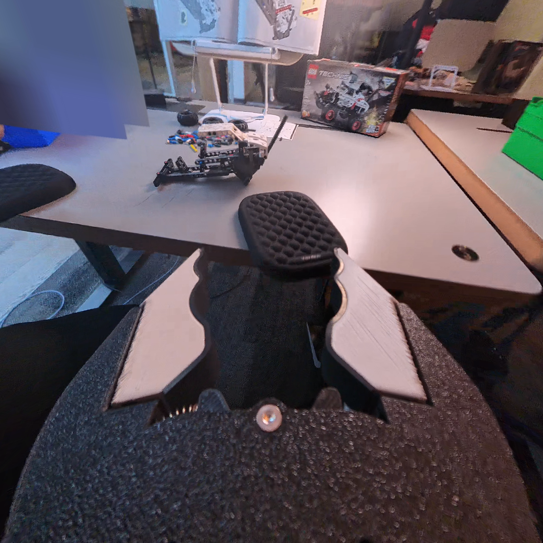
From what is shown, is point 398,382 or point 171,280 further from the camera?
point 171,280

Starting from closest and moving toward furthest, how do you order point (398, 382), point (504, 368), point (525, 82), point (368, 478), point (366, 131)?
point (368, 478)
point (398, 382)
point (504, 368)
point (366, 131)
point (525, 82)

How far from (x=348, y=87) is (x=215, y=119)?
1.234 feet

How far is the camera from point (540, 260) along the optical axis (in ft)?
0.989

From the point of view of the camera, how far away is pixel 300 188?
1.405 feet

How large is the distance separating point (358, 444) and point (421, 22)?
1.002 metres

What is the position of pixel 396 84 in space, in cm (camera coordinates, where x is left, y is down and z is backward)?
(-31.1, -46.6, -56.9)

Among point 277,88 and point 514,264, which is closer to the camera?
point 514,264

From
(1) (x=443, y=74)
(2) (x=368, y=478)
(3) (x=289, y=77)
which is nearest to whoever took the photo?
(2) (x=368, y=478)

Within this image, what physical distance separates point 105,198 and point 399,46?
904 millimetres

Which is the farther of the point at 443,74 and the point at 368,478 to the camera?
the point at 443,74

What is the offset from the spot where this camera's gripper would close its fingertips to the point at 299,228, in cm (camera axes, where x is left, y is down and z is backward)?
(-3.8, -4.5, -16.0)

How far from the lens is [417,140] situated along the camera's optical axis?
2.165 feet

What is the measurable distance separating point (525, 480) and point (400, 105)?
217.4 cm

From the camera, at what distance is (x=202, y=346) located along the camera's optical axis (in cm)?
7.3

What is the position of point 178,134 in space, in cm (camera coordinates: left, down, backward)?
(23.8, -34.9, -58.1)

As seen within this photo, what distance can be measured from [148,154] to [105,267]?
712 millimetres

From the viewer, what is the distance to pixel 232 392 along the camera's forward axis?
805 millimetres

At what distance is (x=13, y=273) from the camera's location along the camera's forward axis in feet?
3.592

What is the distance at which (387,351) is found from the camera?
72 mm

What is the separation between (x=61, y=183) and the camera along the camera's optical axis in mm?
363

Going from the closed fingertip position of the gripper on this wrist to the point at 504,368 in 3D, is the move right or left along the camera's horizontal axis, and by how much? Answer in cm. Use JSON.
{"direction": "right", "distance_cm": 55.3}

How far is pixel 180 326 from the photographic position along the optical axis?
0.080 m

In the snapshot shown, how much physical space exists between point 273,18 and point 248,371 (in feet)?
3.312

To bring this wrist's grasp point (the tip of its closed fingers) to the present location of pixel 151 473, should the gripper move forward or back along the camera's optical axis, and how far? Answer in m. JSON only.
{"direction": "back", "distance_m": 0.109}

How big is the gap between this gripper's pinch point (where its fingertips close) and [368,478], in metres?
0.123

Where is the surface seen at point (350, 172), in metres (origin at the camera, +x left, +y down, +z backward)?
(-0.170, -0.213, -0.490)
